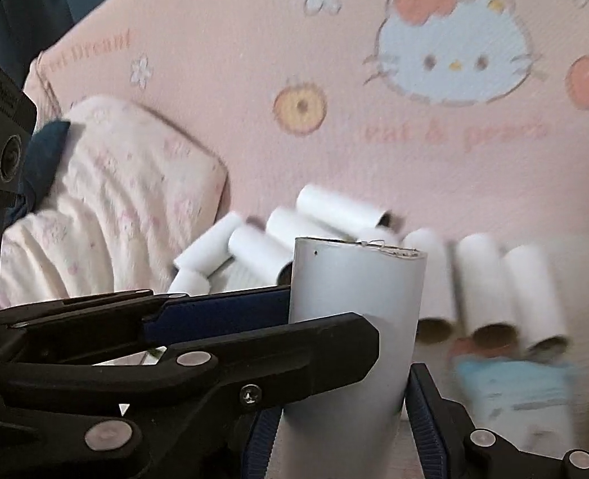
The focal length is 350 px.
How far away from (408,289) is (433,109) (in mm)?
290

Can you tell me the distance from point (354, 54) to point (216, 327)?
342 millimetres

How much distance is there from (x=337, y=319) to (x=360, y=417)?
0.038 meters

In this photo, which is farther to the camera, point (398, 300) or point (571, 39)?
point (571, 39)

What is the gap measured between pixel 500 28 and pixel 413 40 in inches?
3.75

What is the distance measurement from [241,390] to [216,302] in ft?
0.159

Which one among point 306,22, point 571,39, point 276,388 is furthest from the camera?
point 306,22

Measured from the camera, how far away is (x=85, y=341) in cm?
8.9

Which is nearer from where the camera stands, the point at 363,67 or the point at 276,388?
the point at 276,388

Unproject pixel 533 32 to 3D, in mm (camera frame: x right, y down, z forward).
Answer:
(229, -224, 243)

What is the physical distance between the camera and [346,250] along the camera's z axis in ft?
0.318

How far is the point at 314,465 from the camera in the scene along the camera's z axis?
101 mm

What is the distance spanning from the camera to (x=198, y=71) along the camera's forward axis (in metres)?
0.429

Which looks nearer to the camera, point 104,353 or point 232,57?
point 104,353

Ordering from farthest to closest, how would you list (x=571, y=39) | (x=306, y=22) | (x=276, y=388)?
(x=306, y=22), (x=571, y=39), (x=276, y=388)

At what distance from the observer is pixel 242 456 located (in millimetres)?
71

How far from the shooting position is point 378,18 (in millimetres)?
313

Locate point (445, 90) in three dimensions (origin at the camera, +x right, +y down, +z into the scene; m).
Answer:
(0.149, -0.157, 0.308)

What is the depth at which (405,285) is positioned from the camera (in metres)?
0.097

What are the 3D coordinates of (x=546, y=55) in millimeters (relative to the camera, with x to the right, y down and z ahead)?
(243, -199, 245)

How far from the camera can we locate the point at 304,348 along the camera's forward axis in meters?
0.080

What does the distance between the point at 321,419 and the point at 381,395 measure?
21 millimetres

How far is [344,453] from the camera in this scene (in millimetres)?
98
